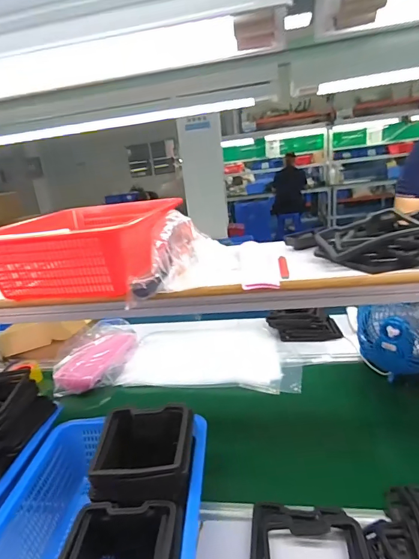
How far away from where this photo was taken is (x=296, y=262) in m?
0.721

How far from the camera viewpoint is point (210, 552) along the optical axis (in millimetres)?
562

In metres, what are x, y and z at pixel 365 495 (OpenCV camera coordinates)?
(0.425, 0.598, 1.029)

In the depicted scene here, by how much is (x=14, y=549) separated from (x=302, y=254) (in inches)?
27.05

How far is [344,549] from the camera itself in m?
0.540

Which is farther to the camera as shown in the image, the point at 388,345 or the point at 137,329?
the point at 137,329

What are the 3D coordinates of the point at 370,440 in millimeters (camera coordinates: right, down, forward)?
(441, 450, 1051)

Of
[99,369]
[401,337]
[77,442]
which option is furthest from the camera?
[99,369]

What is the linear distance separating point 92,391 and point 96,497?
20.54 inches

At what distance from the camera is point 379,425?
3.427ft

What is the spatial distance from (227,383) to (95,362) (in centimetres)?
41.3

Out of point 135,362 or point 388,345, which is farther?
point 135,362

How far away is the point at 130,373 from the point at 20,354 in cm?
44.4

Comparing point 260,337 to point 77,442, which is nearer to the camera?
point 77,442

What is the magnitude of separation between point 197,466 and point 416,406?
2.198 feet

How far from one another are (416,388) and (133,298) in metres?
0.773

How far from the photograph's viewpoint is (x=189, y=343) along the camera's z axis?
1.301 m

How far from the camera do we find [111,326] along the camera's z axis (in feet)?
4.516

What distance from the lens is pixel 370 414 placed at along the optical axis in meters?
1.060

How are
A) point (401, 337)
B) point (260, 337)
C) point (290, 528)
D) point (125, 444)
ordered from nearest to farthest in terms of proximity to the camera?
point (290, 528), point (125, 444), point (401, 337), point (260, 337)

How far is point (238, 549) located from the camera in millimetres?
560

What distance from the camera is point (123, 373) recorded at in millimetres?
1129

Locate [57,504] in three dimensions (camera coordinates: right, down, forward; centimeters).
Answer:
(-27.0, 40.2, 64.3)
